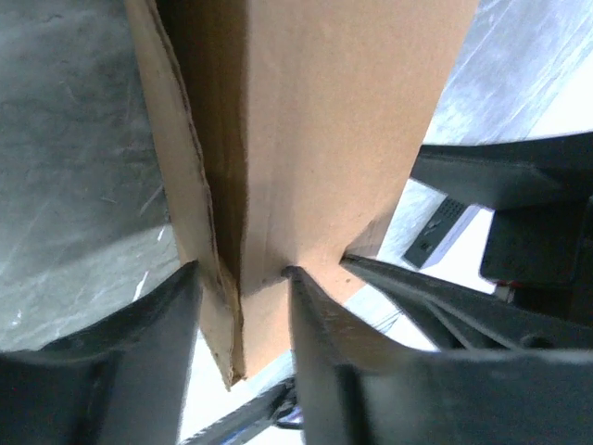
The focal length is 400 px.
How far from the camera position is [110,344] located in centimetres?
7.2

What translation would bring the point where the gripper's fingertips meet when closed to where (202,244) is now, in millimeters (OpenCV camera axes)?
(-12, -11, -16)

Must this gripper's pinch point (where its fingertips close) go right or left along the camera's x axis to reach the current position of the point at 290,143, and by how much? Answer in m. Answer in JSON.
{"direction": "right", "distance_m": 0.018}

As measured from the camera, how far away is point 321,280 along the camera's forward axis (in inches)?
7.06

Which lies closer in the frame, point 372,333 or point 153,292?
point 372,333

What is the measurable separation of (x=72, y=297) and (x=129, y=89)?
0.270 ft

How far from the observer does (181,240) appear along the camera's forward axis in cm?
15.5

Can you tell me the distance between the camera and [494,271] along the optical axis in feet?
0.687

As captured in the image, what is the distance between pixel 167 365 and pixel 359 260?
4.24 inches

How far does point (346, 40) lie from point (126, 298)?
13.6 cm

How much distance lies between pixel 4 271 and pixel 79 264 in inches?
0.97

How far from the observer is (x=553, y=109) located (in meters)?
0.633

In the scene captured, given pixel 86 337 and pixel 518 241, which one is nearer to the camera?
pixel 86 337

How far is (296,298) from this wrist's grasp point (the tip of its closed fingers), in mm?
39

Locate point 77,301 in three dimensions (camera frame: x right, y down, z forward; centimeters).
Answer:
(-8.5, 3.1, 14.8)

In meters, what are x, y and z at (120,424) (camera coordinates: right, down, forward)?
(-0.028, 0.032, 0.061)

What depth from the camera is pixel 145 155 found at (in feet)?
0.427

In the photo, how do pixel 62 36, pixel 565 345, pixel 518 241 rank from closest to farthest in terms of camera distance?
pixel 62 36
pixel 565 345
pixel 518 241

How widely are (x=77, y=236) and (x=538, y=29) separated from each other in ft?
1.266

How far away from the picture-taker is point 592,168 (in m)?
0.162

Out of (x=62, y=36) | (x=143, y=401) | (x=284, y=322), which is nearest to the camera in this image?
(x=143, y=401)

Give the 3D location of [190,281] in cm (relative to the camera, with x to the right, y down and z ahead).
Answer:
(-3.3, 1.8, 12.0)

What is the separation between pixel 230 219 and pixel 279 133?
2.9cm

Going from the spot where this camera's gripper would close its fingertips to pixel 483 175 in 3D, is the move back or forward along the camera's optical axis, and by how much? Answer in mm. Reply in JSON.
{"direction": "forward", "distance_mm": 40}

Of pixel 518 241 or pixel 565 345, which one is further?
pixel 518 241

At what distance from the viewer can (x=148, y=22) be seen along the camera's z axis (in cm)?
9.1

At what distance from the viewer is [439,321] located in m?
0.198
